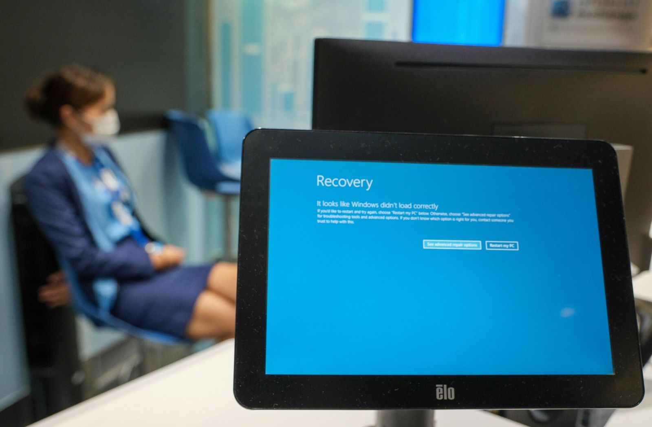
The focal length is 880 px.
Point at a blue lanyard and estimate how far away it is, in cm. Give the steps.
Position in the image: (120, 200)
Endpoints: (95, 157), (145, 245)
Size in pixels = √((145 − 95)² + (245 − 157)²) = 101 px
True size ≈ 31.9 cm
Depth = focal length × true size ÷ size in pixels = 880 × 31.9 ÷ 101 = 277.9 cm
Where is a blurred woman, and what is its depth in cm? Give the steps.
Position in the image: (111, 219)
Endpoints: (33, 88), (192, 338)
Size in pixels = √((192 − 33)² + (338 − 88)²) = 296 px
True size ≈ 87.6 cm
Depth = focal length × true size ÷ size in pixels = 880 × 87.6 ÷ 296 = 260.4 cm
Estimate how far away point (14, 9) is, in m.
2.743
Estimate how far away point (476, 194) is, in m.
1.485
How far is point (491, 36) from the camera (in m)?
2.299
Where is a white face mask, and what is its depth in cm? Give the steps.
Position in the image: (103, 129)
Endpoints: (87, 144), (117, 114)
Size in pixels = √((117 − 87)² + (144 − 114)²) = 42 px
True size ≈ 13.4 cm
Depth = focal length × true size ÷ size in pixels = 880 × 13.4 ÷ 42 = 280.8 cm
